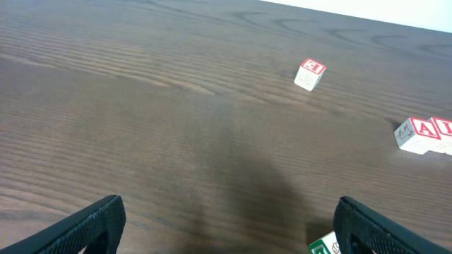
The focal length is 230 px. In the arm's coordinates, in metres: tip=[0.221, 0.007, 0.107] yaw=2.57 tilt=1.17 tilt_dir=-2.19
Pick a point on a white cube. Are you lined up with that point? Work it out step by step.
White cube: pixel (311, 70)
Where the gripper would land if lowered straight down: below the image
Gap right in the image ~ 0.128 m
Gap up in the image ~ 0.235 m
Image right, in the arm's axes = (cos(yaw), sin(yaw)) = (cos(2.57), sin(2.57)) = (-0.841, 0.541)
Image up, in the arm's axes = (-sin(yaw), cos(yaw)) = (-0.541, -0.841)
Move = gap right * image right + gap up * image up = 0.128 * (-0.841, 0.541) + 0.235 * (-0.541, -0.841) = (-0.235, -0.128) m
Target = tip + move = (0.221, 0.007) + (-0.235, -0.128) = (-0.014, -0.121) m
Distance to move = sqrt((-0.235)**2 + (-0.128)**2) = 0.268 m
Lined up (within 0.02 m)? 0.268 >= 0.02, so no
